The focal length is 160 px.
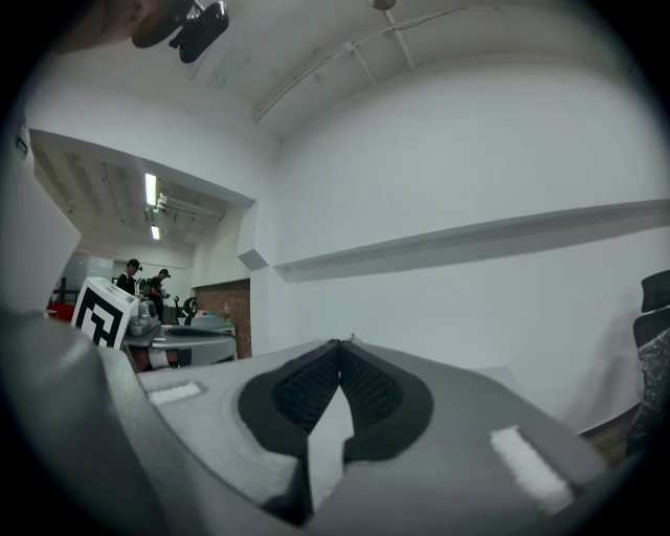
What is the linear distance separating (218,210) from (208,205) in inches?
9.78

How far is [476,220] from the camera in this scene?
533 millimetres

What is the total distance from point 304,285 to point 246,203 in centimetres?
97.5

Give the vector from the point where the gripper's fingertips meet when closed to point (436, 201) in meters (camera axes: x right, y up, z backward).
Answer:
(0.446, 0.342, -0.533)

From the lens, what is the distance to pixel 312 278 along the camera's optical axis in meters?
1.201

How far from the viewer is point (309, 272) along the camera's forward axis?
1227mm

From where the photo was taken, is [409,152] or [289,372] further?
[409,152]

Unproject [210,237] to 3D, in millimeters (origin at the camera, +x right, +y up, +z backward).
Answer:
(-3089, 650, -3162)

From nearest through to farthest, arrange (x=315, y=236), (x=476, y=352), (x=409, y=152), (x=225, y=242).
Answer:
(x=476, y=352), (x=409, y=152), (x=315, y=236), (x=225, y=242)

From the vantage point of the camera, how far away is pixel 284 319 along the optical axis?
129.4cm

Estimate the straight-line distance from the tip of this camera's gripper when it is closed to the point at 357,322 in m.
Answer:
0.910

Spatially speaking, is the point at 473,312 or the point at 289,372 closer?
the point at 289,372

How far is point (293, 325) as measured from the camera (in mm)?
1275

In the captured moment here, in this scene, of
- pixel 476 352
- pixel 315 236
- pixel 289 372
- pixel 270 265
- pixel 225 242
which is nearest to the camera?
pixel 289 372

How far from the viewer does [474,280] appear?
2.061ft

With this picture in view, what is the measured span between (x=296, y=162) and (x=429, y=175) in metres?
1.173

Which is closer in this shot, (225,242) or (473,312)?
(473,312)

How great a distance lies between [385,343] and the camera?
84.1cm

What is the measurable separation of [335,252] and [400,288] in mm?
422

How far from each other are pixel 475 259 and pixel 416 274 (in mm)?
311

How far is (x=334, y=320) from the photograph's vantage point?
1049 mm

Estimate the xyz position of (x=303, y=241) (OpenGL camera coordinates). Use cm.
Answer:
(-26.1, 16.2, -109.4)

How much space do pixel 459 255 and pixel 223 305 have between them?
10.892 feet

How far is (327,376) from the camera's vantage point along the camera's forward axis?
87mm

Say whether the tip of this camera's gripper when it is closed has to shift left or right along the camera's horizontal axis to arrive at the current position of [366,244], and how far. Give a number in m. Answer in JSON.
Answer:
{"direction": "right", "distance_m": 0.145}

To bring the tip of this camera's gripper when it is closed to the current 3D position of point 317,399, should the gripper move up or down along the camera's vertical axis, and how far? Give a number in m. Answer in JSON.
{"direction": "down", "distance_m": 0.025}

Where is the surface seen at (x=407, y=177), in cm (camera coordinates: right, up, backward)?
(34.8, 44.9, -72.7)
